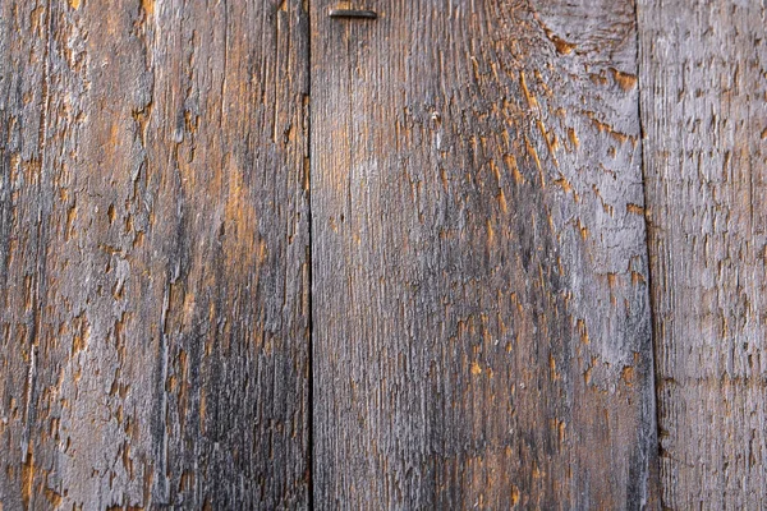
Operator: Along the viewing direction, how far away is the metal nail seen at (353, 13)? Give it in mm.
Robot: 290 mm.
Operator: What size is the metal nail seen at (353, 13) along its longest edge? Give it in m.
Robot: 0.016 m.
